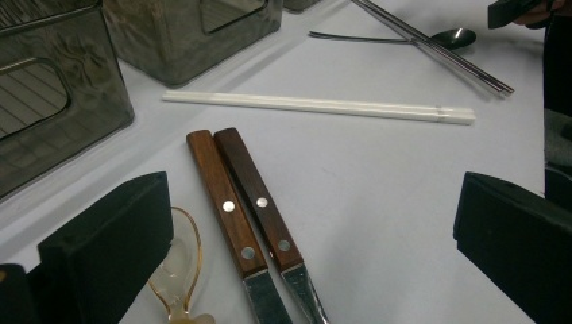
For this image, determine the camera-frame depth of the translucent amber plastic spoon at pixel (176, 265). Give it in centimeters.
The camera is 14.0 cm from the translucent amber plastic spoon at pixel (176, 265).

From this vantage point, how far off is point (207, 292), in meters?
Roughly 0.136 m from the viewpoint.

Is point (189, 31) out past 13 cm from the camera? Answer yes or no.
Yes.

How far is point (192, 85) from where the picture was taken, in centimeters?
23.2 cm.

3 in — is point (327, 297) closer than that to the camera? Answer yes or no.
No.

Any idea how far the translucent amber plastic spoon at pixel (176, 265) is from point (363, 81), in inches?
roughly 8.4 in

